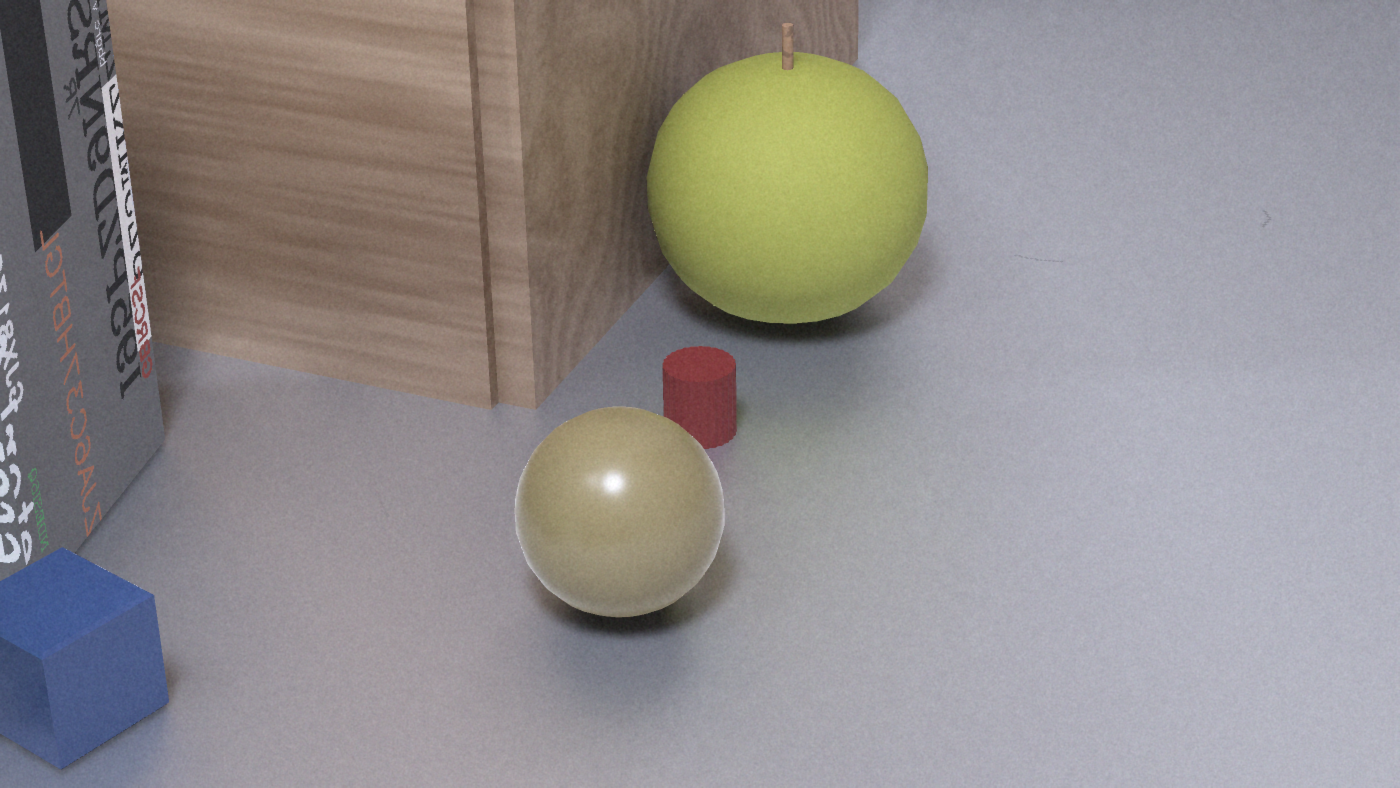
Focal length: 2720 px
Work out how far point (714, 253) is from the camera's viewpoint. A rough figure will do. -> Its depth is about 0.59 meters.
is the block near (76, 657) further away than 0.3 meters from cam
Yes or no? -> yes
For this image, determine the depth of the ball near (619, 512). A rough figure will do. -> About 0.50 meters.
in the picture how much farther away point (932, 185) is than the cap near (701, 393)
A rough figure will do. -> 0.12 meters more distance.
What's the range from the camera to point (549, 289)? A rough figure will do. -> Somewhere near 0.58 meters.
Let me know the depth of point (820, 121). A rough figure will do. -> It's 0.59 meters away.
